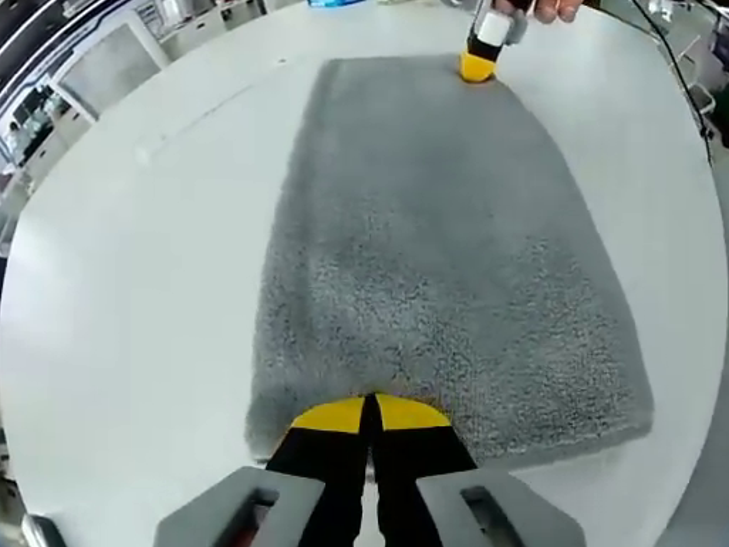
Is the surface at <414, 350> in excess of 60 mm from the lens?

Yes.

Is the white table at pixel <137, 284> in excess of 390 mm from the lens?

No.

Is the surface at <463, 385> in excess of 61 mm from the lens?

Yes.

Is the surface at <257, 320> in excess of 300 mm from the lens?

No.

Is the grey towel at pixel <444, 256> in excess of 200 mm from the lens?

No.

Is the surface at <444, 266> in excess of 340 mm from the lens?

No.

